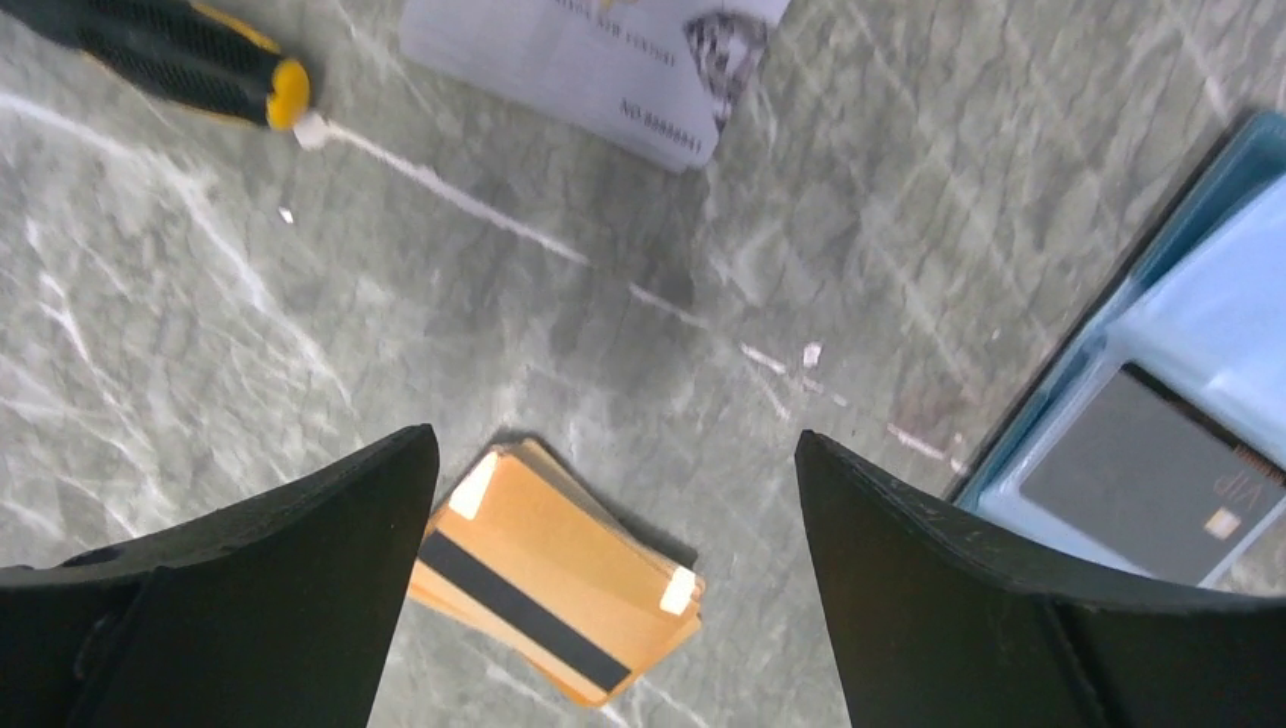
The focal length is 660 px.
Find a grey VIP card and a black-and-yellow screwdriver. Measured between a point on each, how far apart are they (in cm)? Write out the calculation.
Grey VIP card: at (1145, 476), depth ≈ 21.3 cm
Black-and-yellow screwdriver: at (181, 49), depth ≈ 15.2 cm
Gap across the image ≈ 29.6 cm
Depth gap = 21.3 − 15.2 = 6.1 cm
Distance = √(gap across the image² + depth gap²) = √(29.6² + 6.1²) = 30.2 cm
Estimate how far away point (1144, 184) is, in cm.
19.9
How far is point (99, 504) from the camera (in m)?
0.209
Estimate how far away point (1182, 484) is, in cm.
21.5
